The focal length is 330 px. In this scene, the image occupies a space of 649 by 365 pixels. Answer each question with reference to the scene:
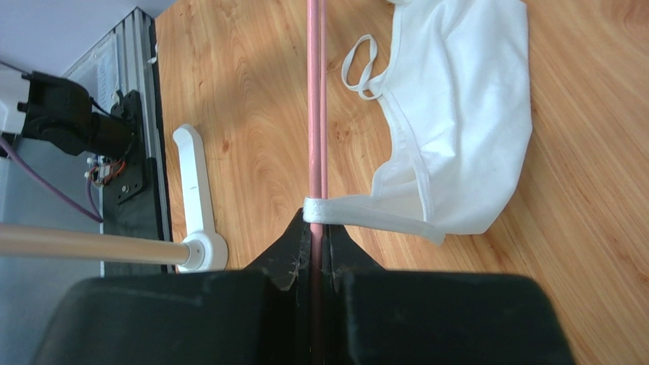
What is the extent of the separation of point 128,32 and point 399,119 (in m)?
0.618

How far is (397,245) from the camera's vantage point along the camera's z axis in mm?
304

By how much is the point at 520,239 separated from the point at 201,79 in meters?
0.467

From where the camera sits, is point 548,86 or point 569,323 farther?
point 548,86

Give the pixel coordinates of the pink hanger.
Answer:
(313, 114)

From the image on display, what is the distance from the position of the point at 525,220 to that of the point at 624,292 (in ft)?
0.242

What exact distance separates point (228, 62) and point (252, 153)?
0.164 m

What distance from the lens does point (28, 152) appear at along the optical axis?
2.396 feet

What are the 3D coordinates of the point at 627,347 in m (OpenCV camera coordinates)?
(0.205, 0.110, 0.217)

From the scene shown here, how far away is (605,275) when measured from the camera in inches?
9.06

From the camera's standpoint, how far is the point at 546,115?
272mm

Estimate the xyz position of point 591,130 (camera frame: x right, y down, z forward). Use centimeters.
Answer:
(21.3, -4.0, 25.5)

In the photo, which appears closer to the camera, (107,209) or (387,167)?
(387,167)

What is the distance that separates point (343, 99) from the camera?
371mm

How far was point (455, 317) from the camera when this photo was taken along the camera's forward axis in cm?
3.1

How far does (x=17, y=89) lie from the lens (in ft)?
1.297

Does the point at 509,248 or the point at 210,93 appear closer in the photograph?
the point at 509,248

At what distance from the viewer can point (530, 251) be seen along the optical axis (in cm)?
25.4
